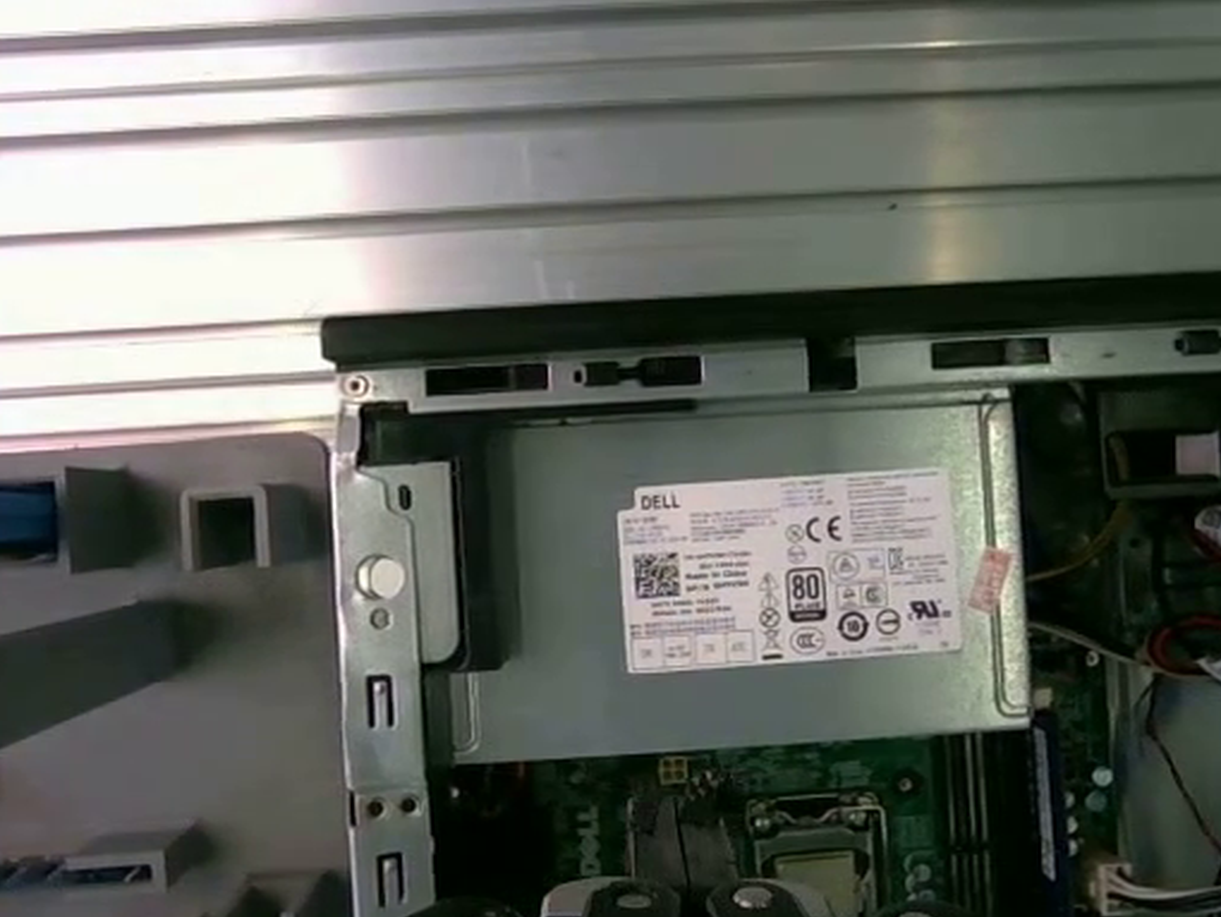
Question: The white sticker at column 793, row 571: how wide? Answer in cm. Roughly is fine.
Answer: 4

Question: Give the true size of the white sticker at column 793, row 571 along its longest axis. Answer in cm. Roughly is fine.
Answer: 8

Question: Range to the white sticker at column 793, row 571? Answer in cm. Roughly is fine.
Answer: 22

